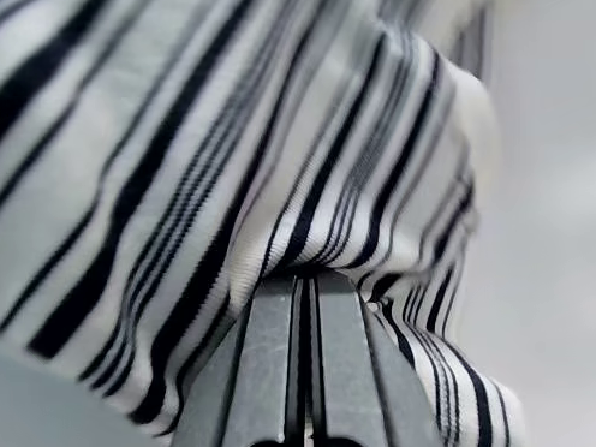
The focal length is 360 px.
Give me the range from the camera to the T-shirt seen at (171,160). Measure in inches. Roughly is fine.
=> 3
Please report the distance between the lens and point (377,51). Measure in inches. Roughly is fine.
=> 4
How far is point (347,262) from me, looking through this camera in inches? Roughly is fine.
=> 4
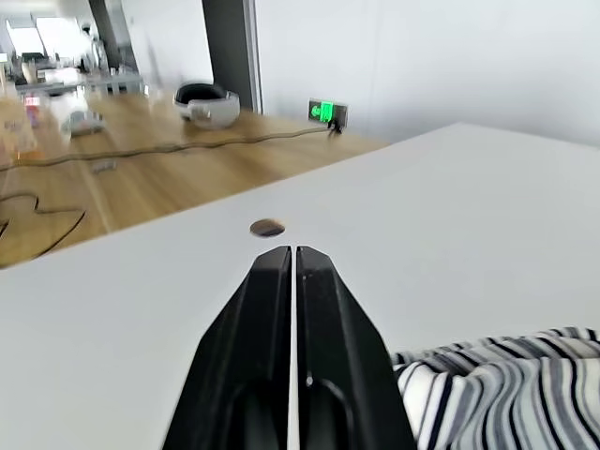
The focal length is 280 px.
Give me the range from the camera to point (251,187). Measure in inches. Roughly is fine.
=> 20
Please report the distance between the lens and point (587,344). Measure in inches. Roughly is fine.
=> 9
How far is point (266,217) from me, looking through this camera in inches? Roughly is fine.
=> 16
